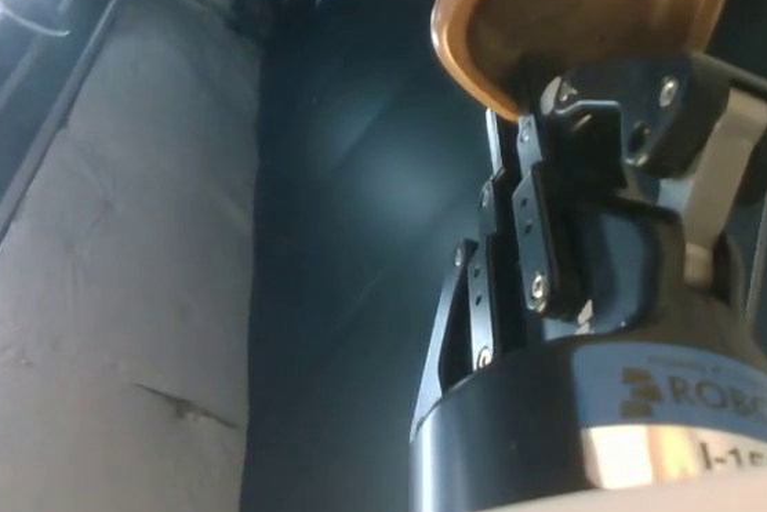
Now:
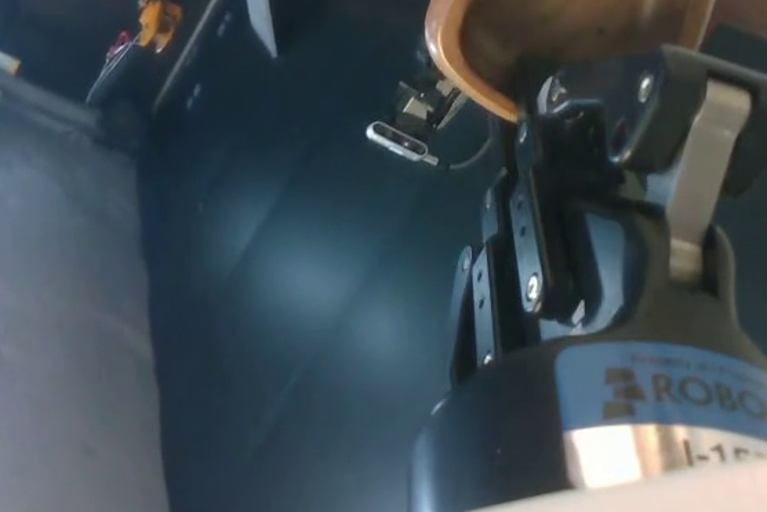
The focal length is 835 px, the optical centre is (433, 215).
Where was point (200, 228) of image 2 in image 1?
[312, 122]
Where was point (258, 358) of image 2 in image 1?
[348, 253]
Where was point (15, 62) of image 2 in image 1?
out of view
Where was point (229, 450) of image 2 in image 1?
[309, 334]
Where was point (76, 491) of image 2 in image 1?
[167, 346]
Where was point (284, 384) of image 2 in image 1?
[368, 281]
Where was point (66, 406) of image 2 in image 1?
[169, 267]
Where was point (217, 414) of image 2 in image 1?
[303, 299]
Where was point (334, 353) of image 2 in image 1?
[419, 261]
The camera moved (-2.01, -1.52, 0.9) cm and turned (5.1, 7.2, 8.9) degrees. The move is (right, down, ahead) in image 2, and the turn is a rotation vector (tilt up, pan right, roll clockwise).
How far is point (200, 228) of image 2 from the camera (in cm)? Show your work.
Match in image 1: (312, 122)
Lens distortion: small
Without the rotation = (312, 122) rotated by (-5.1, -7.2, -8.9) degrees = (196, 223)
Shift in y = 223 - 228 = -5 px, too small to triangulate
Depth: about 311.9 cm
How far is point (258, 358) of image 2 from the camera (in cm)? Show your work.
Match in image 1: (348, 253)
Lens distortion: small
Without the rotation = (348, 253) rotated by (-5.1, -7.2, -8.9) degrees = (252, 351)
Shift in y = 351 - 358 = -7 px, too small to triangulate
Depth: about 236.0 cm
